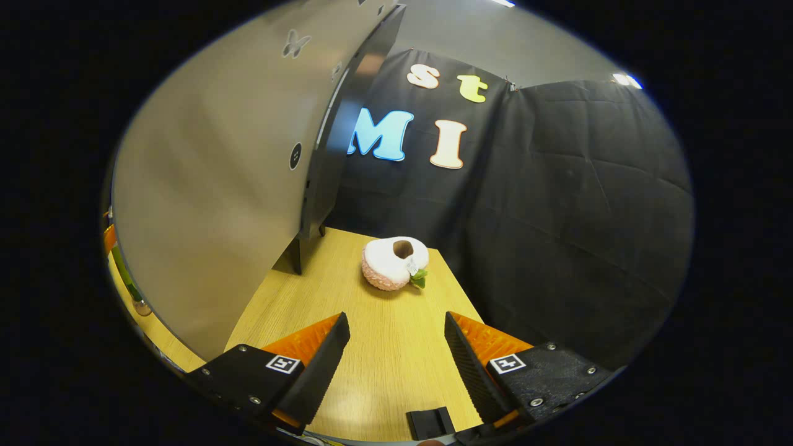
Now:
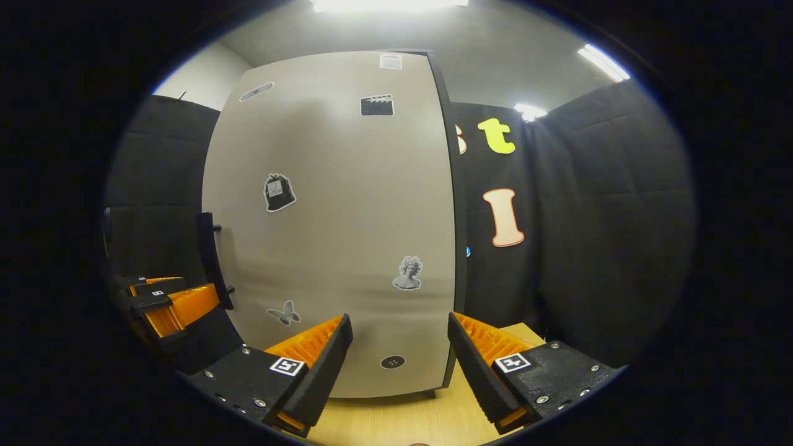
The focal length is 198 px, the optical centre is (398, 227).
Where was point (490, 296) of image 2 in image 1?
[412, 210]
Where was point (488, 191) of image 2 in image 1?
[441, 119]
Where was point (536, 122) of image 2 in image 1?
[518, 91]
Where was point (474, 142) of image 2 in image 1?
[447, 85]
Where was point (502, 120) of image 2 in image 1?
[484, 80]
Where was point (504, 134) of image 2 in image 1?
[480, 89]
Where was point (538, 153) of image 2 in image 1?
[506, 111]
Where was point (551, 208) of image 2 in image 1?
[500, 153]
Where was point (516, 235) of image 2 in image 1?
[456, 161]
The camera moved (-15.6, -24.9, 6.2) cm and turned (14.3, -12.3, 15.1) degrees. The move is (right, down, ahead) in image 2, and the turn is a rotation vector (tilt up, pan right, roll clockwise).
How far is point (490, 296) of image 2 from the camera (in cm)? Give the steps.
Same point in image 1: (412, 210)
Lens distortion: too large to triangulate
Estimated depth: about 74.3 cm
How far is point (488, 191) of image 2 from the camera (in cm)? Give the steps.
Same point in image 1: (441, 119)
Lens distortion: too large to triangulate
Estimated depth: about 83.2 cm
